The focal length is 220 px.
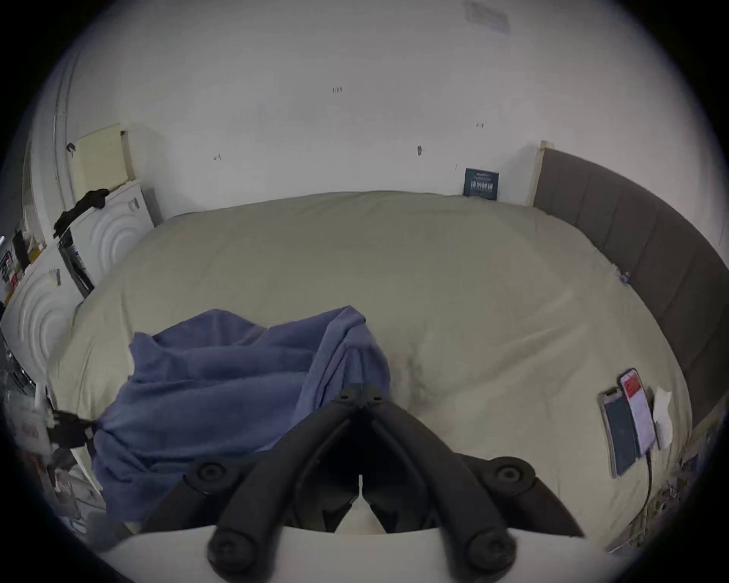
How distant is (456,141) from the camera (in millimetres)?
728

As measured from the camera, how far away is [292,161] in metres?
0.824

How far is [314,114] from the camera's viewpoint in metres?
0.691

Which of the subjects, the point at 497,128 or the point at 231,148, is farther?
the point at 231,148

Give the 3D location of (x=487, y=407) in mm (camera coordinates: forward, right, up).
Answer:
(200, 141, -132)

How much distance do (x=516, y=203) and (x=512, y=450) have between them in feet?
3.684

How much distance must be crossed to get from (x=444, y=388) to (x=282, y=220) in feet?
2.072

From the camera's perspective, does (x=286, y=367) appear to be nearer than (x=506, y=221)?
Yes

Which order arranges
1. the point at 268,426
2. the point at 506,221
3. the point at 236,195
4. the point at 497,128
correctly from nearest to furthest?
the point at 268,426
the point at 506,221
the point at 497,128
the point at 236,195

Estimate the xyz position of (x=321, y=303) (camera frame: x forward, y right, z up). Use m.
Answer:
(0.335, -0.067, -0.018)

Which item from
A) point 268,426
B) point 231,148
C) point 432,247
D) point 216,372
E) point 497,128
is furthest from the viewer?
point 231,148

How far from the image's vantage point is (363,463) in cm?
8.1

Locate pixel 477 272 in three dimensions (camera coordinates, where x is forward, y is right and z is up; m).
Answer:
(0.380, 0.219, 0.038)

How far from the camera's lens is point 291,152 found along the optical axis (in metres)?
0.795

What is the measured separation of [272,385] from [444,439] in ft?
0.604

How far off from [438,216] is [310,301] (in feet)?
1.558

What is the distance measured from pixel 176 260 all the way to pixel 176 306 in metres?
0.265

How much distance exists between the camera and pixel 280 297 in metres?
0.349

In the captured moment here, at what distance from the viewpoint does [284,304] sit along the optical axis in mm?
335

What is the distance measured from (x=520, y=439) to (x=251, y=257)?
0.582m

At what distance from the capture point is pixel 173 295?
36.2cm

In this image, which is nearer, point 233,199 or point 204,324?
point 204,324

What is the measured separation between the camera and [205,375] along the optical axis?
19.2cm
